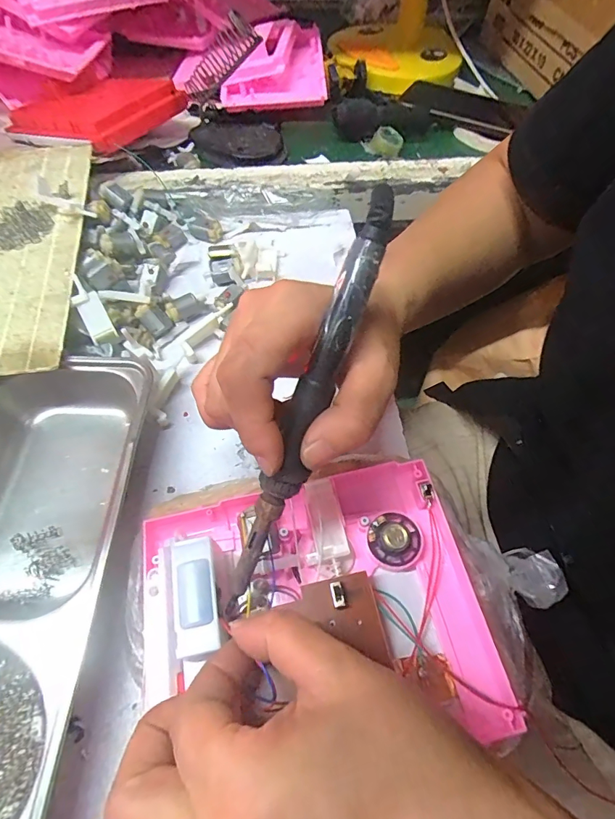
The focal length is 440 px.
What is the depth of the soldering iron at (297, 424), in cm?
19.2
